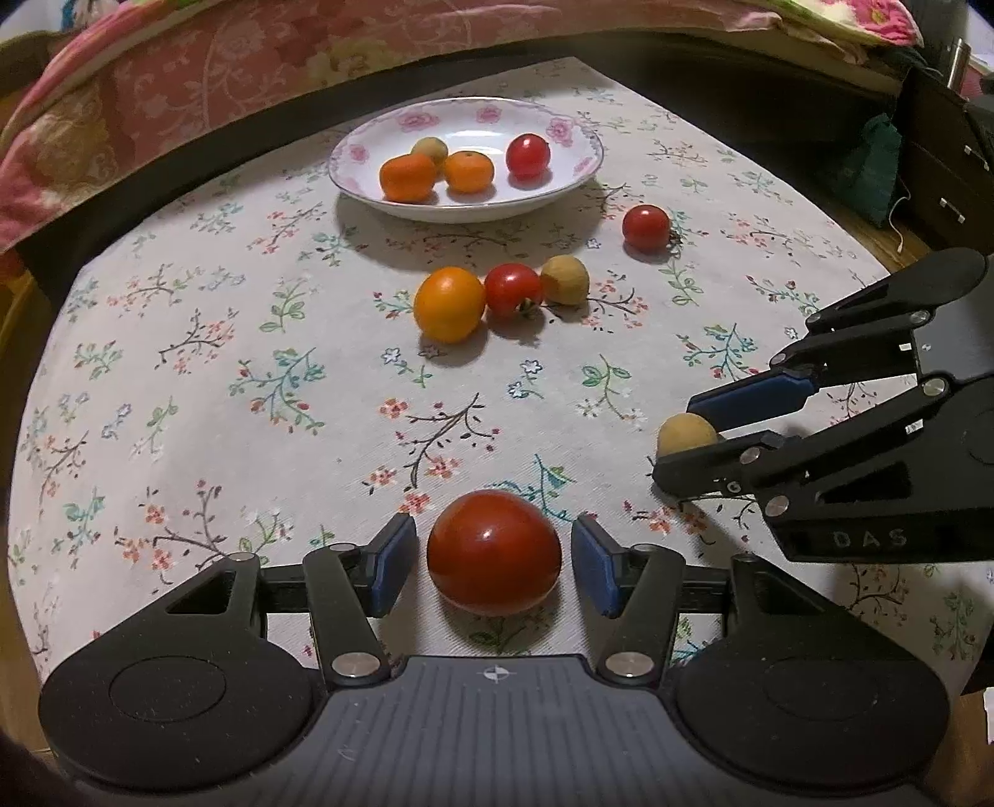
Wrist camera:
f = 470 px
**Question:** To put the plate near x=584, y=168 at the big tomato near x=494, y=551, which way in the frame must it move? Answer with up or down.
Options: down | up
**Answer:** down

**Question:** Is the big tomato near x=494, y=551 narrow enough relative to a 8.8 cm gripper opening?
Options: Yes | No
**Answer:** Yes

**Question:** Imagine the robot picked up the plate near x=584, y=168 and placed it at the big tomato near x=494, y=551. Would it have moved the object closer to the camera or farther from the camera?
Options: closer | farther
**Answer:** closer

